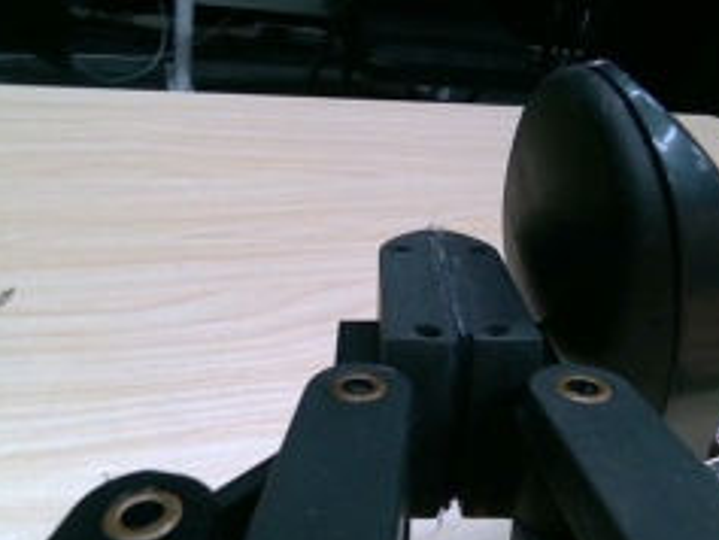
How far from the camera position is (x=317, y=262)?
0.38 m

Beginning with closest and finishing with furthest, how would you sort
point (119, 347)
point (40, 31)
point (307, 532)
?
point (307, 532) → point (119, 347) → point (40, 31)

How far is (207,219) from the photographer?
394 mm

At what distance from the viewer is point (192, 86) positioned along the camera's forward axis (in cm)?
174.1

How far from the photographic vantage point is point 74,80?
67.22 inches

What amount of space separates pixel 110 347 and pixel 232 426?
0.232 ft

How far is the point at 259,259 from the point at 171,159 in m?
0.11

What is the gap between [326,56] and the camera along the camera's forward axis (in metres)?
1.40

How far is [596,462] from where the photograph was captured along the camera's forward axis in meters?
0.06

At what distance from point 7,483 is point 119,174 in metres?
0.21

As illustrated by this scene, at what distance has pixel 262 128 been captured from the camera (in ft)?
1.60

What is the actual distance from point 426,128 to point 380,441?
1.633 feet

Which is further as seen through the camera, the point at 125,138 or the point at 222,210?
the point at 125,138

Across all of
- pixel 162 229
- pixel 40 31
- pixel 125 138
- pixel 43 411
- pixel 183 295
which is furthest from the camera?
pixel 40 31

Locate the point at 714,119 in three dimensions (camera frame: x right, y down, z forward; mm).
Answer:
(393, -166, 712)

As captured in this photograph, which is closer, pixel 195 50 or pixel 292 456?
pixel 292 456

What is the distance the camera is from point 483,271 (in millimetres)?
102

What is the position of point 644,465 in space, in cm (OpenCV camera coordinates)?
(2.7, 1.9, 6.1)

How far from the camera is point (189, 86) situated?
1.73m

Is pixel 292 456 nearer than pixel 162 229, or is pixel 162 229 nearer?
pixel 292 456

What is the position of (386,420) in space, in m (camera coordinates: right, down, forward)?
(0.003, 0.016, 0.070)

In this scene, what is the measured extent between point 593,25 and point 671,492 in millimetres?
1656
